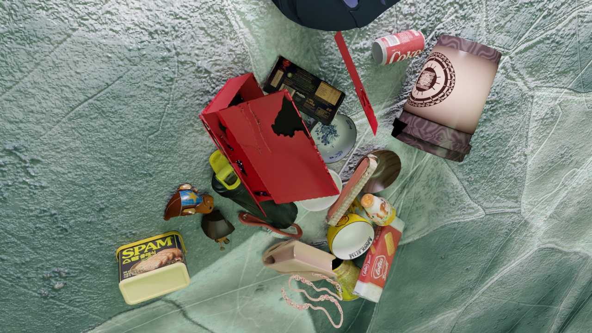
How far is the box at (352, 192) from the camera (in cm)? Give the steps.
Edge pixels: (375, 155), (327, 224)
Physical span ≈ 18.8 cm
Span in the image = √((375 - 327)² + (224 - 155)²) = 84 px
Focal length ≈ 420 px
Depth = focal length · physical span / span in the image = 420 · 18.8 / 84 = 94.0 cm
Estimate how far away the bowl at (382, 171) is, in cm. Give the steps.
Edge pixels: (354, 169), (400, 169)
Physical span ≈ 10.9 cm
Span in the image = 400 - 354 = 46 px
Depth = focal length · physical span / span in the image = 420 · 10.9 / 46 = 99.5 cm
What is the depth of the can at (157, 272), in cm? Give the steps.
Edge pixels: (118, 285), (186, 264)
Physical span ≈ 14.7 cm
Span in the image = √((186 - 118)² + (285 - 264)²) = 71 px
Depth = focal length · physical span / span in the image = 420 · 14.7 / 71 = 87.0 cm
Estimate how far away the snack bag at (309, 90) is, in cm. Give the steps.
Edge pixels: (270, 72), (338, 109)
Physical span ≈ 14.9 cm
Span in the image = √((338 - 270)² + (109 - 72)²) = 77 px
Depth = focal length · physical span / span in the image = 420 · 14.9 / 77 = 81.3 cm
